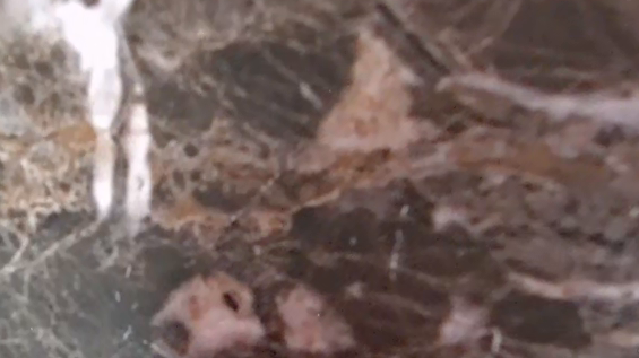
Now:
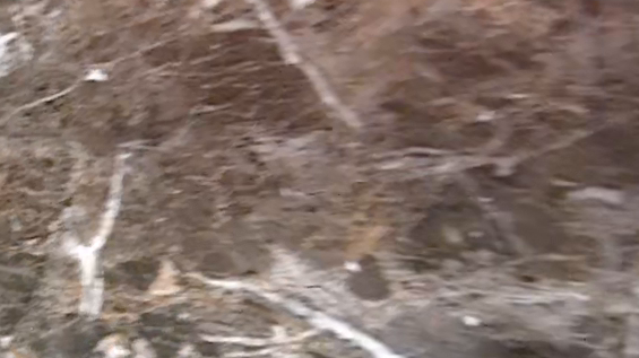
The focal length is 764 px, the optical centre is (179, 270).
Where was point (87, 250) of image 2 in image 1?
[92, 14]
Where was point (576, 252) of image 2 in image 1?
out of view
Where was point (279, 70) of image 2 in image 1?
out of view
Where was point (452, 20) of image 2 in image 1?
out of view
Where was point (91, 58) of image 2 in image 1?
out of view
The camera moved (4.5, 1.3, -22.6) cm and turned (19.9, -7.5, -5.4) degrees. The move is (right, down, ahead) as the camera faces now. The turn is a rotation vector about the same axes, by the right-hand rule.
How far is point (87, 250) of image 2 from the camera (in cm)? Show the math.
Same point in image 1: (92, 14)
Lens distortion: small, but non-square pixels can throw off triangulation
Depth by eye: about 34.2 cm
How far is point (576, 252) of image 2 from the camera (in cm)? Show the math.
Same point in image 1: out of view, so can't triangulate
Depth by eye: about 26.2 cm
